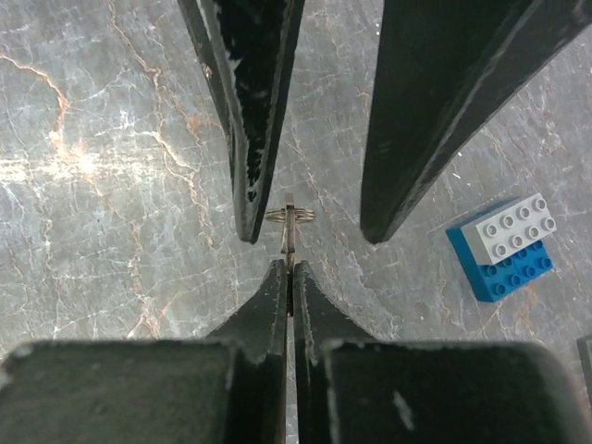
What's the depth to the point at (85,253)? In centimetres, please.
The camera is 26.3 cm from the point at (85,253).
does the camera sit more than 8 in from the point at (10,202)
Yes.
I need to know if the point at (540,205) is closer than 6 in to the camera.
No.
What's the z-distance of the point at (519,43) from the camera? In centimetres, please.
I'd estimate 7.3 cm.
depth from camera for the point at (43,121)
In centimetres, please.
About 26.8 cm from the camera.
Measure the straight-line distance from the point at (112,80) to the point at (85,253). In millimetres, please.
It comes to 123 mm.
